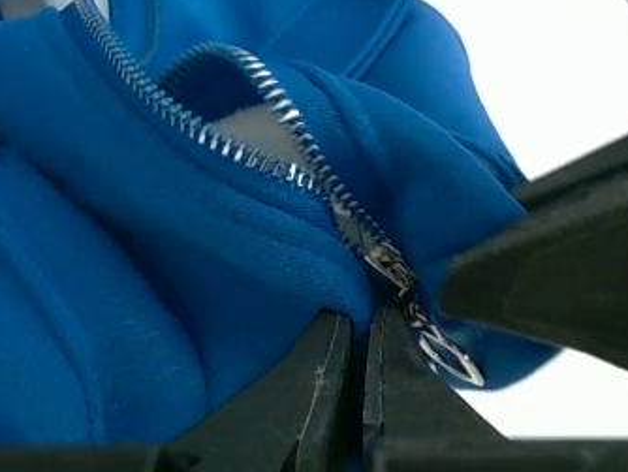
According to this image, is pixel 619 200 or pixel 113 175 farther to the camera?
pixel 113 175

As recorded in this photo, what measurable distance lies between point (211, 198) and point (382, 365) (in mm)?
51

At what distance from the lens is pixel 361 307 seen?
5.25 inches

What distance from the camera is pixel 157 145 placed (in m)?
0.142

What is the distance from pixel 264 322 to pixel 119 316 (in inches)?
1.27

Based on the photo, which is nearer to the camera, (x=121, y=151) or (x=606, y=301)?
(x=606, y=301)

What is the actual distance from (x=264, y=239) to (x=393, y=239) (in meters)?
0.025

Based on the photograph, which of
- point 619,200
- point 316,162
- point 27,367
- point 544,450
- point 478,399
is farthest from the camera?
point 478,399

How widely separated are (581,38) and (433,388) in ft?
1.789

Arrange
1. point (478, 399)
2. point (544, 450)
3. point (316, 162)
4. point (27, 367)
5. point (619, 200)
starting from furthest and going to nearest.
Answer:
point (478, 399) → point (27, 367) → point (316, 162) → point (619, 200) → point (544, 450)

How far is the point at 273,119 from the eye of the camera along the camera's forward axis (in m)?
0.138

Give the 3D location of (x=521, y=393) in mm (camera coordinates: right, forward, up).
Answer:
(111, 384, -85)

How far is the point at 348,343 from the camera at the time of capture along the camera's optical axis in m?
0.120

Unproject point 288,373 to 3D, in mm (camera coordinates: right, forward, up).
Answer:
(-3, 104, -19)

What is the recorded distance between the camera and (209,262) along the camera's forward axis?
0.472ft

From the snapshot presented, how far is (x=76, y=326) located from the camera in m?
0.154

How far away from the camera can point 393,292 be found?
0.140 meters

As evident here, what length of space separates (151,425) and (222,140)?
0.058 metres

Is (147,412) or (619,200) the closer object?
(619,200)

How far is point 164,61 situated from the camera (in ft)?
1.022

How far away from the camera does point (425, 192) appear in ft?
0.447

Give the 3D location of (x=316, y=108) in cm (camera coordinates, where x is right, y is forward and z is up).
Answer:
(0.1, 13.7, 2.4)

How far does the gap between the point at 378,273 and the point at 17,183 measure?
0.269 ft
